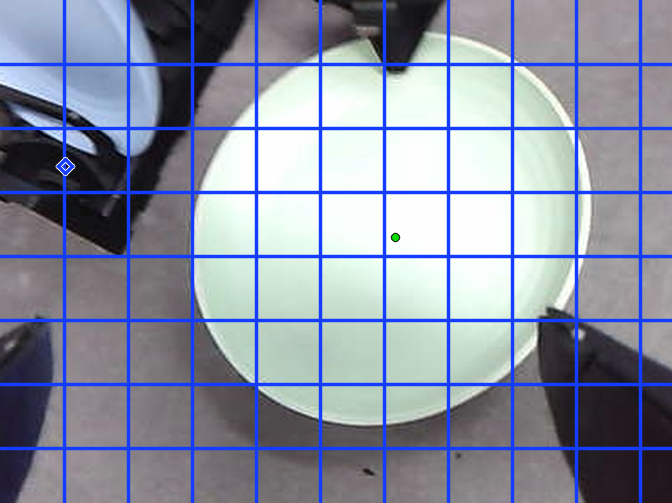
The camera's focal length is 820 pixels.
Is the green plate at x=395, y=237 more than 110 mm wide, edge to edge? yes
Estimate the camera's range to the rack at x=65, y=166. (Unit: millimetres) 499
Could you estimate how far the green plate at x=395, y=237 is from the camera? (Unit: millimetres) 415
